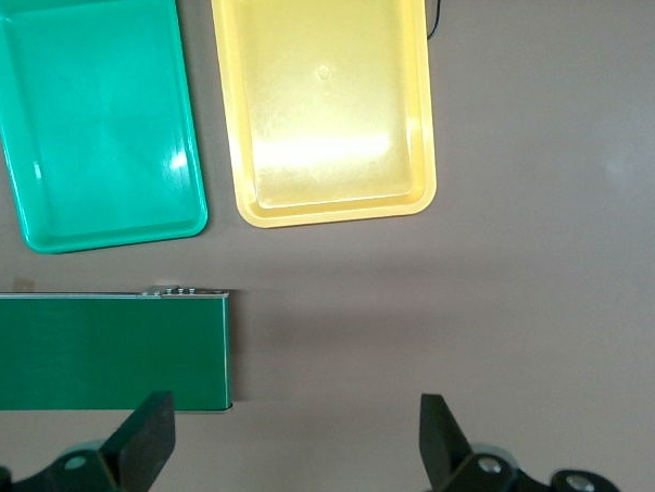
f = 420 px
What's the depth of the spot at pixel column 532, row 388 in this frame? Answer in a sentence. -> Seen from the camera, the spot at pixel column 532, row 388 lies at a depth of 61.2 centimeters.
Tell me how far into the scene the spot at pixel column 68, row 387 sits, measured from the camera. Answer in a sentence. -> The z-distance from the camera to the spot at pixel column 68, row 387 is 53.9 centimeters.
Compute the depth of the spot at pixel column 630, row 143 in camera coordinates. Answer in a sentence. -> By my estimate, the spot at pixel column 630, row 143 is 57.1 centimeters from the camera.
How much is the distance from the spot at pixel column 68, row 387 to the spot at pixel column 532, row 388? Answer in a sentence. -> distance from the spot at pixel column 68, row 387 to the spot at pixel column 532, row 388 is roughly 64.3 centimeters
